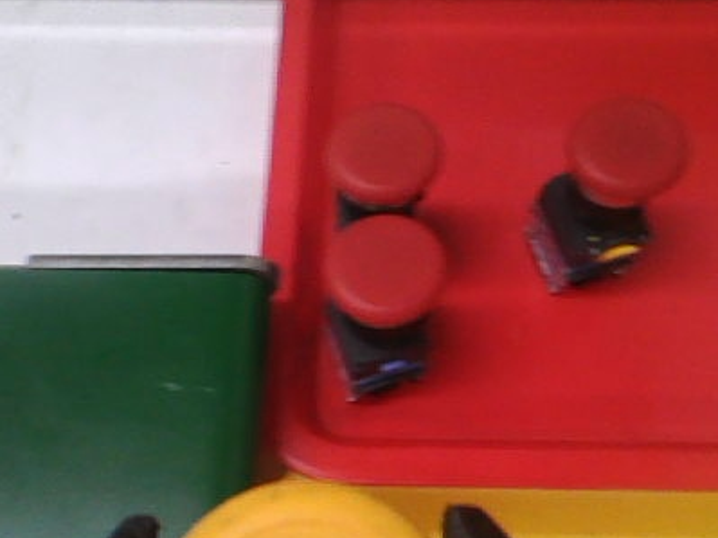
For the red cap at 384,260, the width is 3.6 cm.
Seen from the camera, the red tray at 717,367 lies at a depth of 33.4 cm.
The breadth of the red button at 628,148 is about 3.8 cm.
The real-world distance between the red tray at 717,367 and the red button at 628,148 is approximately 10.0 cm.
